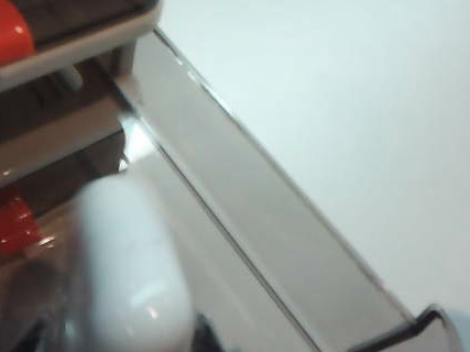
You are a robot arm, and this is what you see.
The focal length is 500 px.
the glossy white rounded earphone case at pixel [127, 295] offset left or right:
right by 2 millimetres
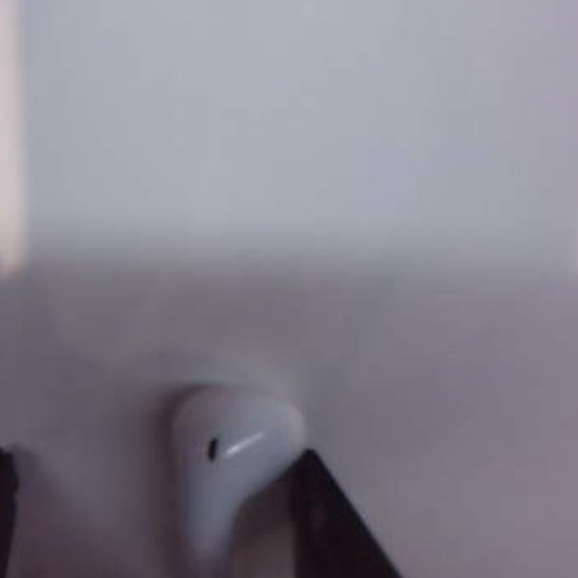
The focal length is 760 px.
the wireless earphone at pixel [230, 457] offset left or right:
right by 9 millimetres
